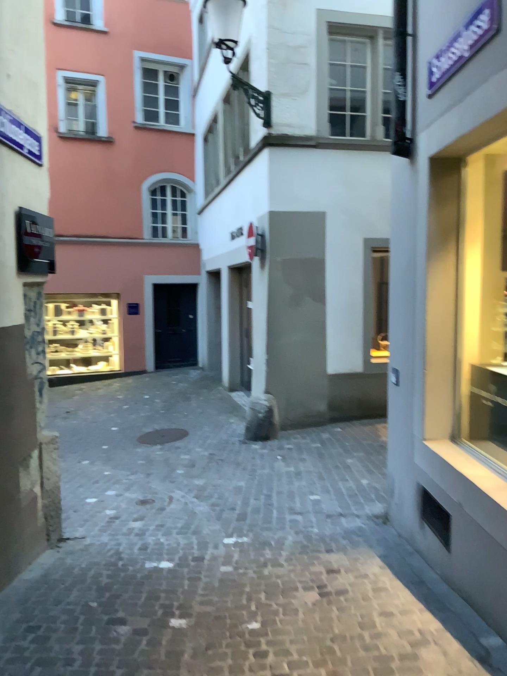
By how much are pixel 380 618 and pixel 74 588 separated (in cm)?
165

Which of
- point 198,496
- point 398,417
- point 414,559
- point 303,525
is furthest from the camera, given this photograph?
point 198,496

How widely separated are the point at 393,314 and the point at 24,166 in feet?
8.66

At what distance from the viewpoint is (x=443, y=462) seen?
10.2 feet

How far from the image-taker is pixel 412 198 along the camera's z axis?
11.7 feet

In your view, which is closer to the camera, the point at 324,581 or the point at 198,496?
the point at 324,581

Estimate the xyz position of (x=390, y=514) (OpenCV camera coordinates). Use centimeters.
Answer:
(100, 134, 410)

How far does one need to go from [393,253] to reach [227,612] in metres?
2.50

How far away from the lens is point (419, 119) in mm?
3348

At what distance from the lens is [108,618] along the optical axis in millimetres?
2785

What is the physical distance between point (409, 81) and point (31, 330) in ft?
9.73

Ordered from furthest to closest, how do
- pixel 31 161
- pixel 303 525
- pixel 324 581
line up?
pixel 303 525
pixel 31 161
pixel 324 581

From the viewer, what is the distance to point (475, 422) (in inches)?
137

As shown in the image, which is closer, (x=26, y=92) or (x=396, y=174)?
(x=26, y=92)

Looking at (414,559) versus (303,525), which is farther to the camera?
(303,525)

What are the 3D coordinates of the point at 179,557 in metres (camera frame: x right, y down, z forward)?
(-0.47, 1.47, 3.66)

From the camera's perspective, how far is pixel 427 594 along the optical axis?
2.92m

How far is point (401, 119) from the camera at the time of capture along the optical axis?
3.64m

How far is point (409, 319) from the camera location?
364 centimetres

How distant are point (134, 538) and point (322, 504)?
154 cm

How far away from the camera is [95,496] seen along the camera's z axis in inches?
195

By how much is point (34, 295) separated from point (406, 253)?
2513 millimetres

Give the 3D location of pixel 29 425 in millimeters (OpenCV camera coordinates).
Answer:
(-1417, 600, 3588)
